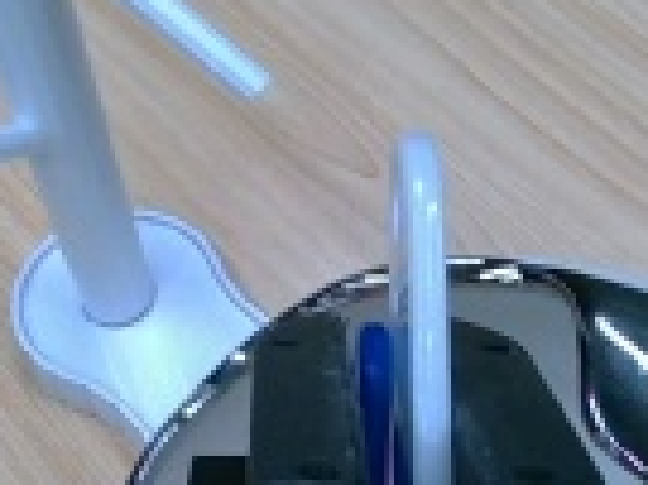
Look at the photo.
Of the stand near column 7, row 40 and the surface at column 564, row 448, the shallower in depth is the surface at column 564, row 448.
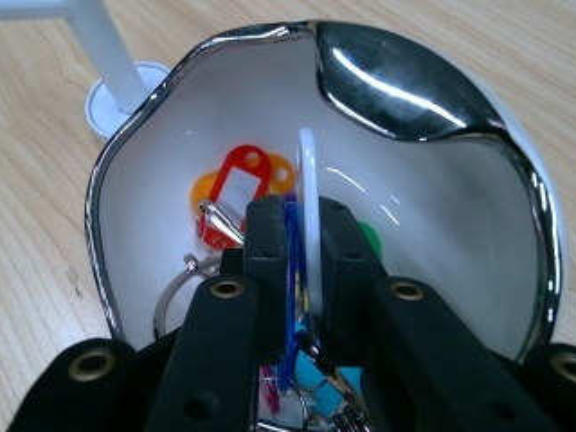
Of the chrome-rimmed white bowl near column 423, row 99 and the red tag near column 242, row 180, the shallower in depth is the chrome-rimmed white bowl.
